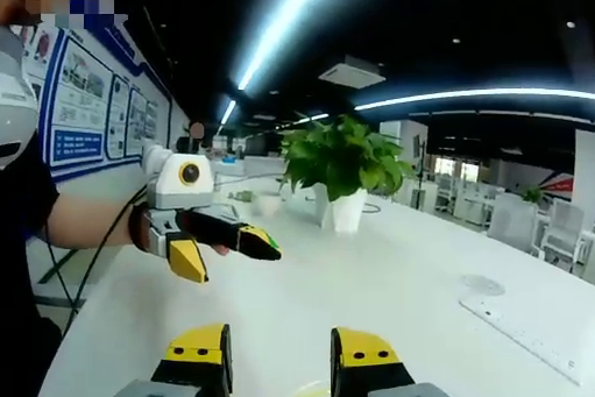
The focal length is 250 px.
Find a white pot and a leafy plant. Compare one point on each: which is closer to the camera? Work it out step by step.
White pot: pixel (338, 215), depth: about 66.8 cm
Leafy plant: pixel (340, 155), depth: about 57.5 cm
Comparison: 57.5 < 66.8
Closer: leafy plant
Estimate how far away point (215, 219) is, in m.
0.28
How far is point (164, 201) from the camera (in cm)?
24.8
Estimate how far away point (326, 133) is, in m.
0.61
